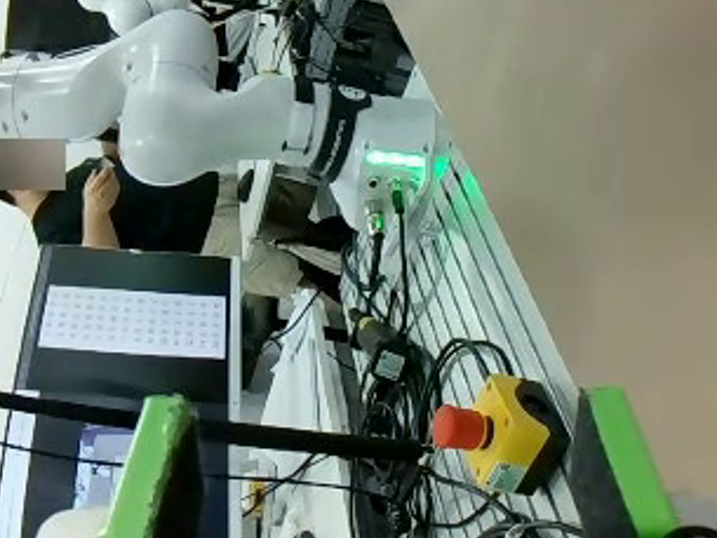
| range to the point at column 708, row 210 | 0.359m |
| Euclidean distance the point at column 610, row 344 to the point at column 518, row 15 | 0.277m |
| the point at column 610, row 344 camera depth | 0.419m |
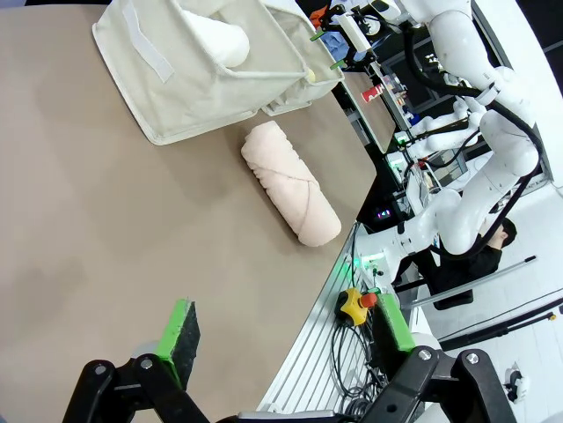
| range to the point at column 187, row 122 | 0.368m |
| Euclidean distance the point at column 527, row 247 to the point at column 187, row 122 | 3.309m |
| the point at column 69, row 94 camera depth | 0.288m |
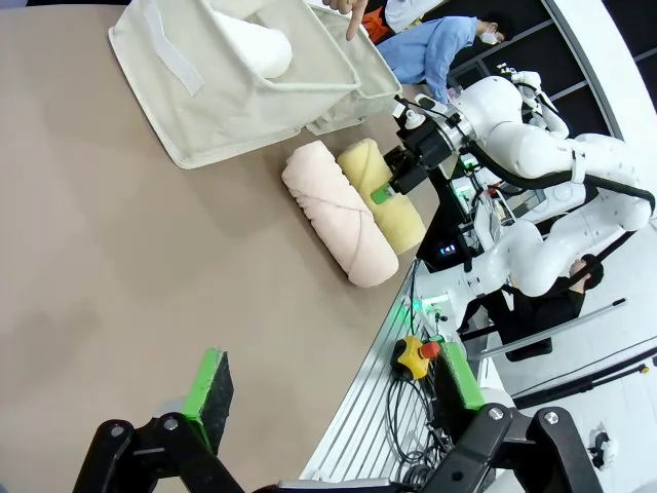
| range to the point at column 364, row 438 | 0.651m |
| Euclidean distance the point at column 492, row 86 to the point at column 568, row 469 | 0.656m |
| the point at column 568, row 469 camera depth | 0.067m |
